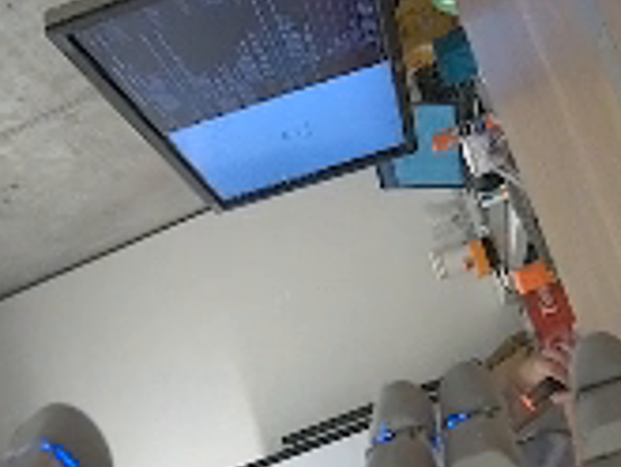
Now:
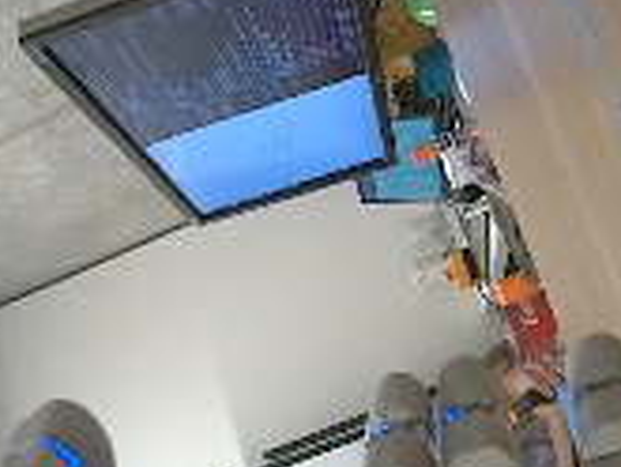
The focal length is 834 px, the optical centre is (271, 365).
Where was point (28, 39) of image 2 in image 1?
[54, 28]
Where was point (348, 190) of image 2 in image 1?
[367, 177]
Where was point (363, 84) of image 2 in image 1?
[383, 72]
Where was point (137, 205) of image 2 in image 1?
[158, 190]
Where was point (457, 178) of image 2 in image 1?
[476, 166]
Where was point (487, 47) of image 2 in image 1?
[504, 40]
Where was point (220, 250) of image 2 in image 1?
[240, 236]
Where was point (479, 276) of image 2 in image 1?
[498, 264]
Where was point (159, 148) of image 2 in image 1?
[181, 135]
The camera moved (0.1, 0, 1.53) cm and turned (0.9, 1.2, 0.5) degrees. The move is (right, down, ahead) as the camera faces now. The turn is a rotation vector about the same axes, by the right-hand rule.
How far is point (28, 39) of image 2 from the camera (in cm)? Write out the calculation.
In image 1: (54, 28)
Lens distortion: small, but non-square pixels can throw off triangulation
Estimated depth: about 89.3 cm
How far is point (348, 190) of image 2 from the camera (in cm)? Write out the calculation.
In image 1: (367, 177)
Lens distortion: small, but non-square pixels can throw off triangulation
Estimated depth: about 255.4 cm
